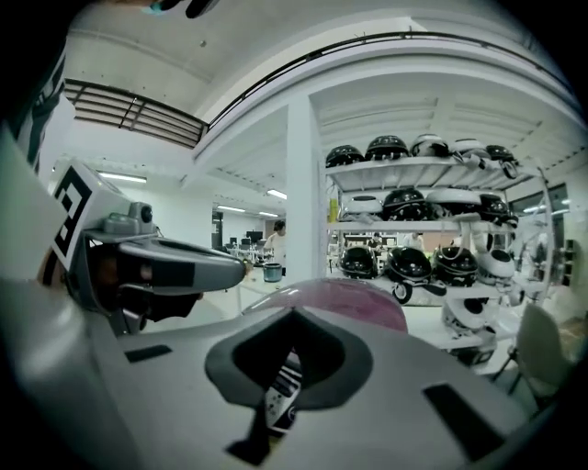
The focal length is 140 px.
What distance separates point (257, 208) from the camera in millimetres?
5829

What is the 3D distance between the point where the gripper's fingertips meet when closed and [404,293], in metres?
0.91

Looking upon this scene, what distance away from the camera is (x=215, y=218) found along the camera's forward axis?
5324mm

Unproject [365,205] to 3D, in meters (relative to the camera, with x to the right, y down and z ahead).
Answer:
(0.483, -0.212, 0.868)

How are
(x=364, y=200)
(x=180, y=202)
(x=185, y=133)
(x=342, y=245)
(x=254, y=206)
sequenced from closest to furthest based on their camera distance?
(x=364, y=200), (x=342, y=245), (x=185, y=133), (x=180, y=202), (x=254, y=206)

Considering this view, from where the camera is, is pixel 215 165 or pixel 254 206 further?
pixel 254 206

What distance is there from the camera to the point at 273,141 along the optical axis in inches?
77.82

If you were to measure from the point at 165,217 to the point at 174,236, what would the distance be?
0.55 meters

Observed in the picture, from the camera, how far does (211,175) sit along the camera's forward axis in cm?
266.6

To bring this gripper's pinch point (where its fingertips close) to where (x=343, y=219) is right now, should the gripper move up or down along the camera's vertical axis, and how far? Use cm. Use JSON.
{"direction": "up", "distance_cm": 17.6}

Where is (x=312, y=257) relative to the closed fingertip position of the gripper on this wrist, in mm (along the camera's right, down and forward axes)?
(136, 91, 828)

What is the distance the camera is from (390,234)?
478.0 cm

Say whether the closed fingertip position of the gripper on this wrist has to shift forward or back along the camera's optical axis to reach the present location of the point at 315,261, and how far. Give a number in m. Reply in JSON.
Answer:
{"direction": "forward", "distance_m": 0.862}

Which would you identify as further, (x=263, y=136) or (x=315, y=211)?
(x=263, y=136)

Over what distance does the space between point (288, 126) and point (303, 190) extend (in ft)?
2.12

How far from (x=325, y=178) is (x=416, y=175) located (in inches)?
30.42

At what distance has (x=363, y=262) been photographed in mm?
991

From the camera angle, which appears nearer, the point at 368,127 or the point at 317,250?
the point at 317,250

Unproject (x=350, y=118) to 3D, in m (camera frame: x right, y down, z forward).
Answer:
(0.753, -1.568, 1.442)

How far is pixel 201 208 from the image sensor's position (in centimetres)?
366.9

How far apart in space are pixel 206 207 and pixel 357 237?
226.77 inches

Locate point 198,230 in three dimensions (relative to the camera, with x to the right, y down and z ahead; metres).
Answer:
(-2.802, -0.166, 3.629)

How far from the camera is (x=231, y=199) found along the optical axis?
5120 mm

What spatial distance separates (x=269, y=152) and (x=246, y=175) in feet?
4.04

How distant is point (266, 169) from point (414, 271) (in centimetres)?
320.1

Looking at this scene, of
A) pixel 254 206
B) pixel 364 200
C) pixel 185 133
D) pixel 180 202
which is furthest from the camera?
pixel 254 206

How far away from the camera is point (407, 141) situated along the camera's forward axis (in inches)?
63.76
